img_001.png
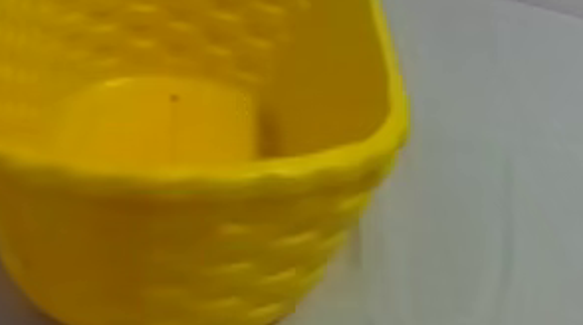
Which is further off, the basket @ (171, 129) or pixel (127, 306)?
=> The basket @ (171, 129)
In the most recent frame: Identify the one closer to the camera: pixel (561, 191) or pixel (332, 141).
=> Pixel (332, 141)
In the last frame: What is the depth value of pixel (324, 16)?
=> 16.5 in
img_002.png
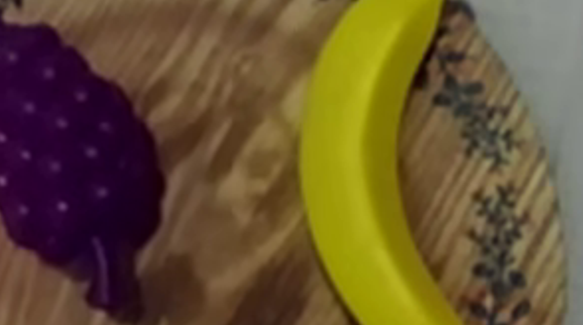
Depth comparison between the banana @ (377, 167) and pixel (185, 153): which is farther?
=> Pixel (185, 153)
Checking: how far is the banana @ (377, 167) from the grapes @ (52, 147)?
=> 4.7 in
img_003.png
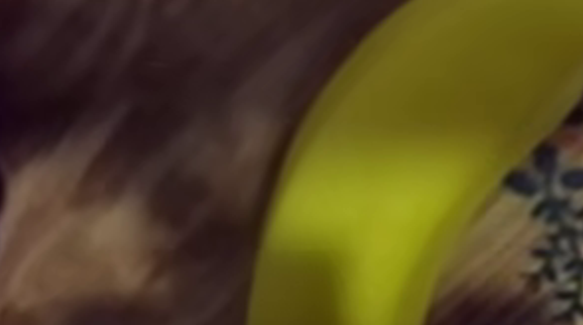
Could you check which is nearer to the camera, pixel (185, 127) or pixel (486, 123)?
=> Pixel (486, 123)
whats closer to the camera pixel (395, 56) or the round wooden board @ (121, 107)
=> Pixel (395, 56)
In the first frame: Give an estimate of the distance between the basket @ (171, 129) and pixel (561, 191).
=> 9.7 in
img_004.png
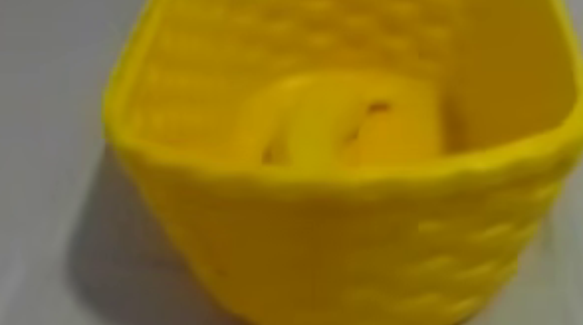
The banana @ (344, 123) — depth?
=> 17.5 in
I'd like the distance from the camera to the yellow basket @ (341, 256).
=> 11.0 in
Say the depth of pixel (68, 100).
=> 19.6 in
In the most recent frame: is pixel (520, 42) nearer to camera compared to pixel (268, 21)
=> Yes
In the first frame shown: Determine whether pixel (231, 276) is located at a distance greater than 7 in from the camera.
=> Yes
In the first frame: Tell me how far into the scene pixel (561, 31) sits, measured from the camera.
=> 26.1 in
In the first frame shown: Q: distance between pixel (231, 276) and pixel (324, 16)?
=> 7.1 in
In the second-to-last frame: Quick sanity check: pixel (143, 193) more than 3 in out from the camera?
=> Yes
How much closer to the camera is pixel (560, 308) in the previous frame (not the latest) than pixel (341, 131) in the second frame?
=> 4.0 in
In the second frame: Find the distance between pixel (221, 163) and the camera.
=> 12.4 in
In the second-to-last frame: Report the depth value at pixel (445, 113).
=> 4.9 in
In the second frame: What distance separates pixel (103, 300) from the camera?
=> 10.8 in
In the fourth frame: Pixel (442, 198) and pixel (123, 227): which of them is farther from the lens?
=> Pixel (123, 227)
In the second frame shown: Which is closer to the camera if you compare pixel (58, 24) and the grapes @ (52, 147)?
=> The grapes @ (52, 147)
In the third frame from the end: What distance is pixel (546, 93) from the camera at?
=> 11.7 in
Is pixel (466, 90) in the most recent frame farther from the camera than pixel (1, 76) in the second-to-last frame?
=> Yes
